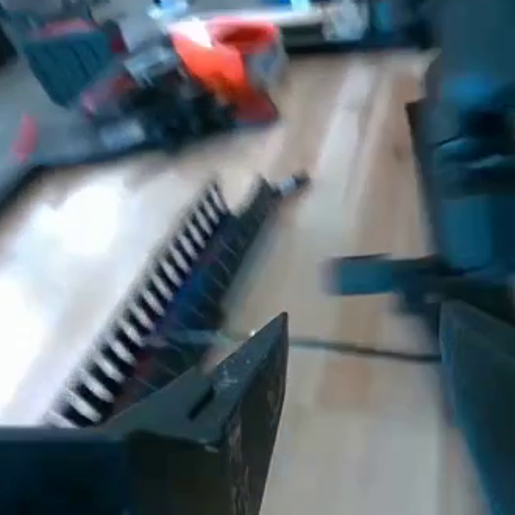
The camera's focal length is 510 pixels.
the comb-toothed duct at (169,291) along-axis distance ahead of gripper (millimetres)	235
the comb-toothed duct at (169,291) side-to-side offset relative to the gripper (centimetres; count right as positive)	-12
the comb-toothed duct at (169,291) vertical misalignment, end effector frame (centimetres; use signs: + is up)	-11
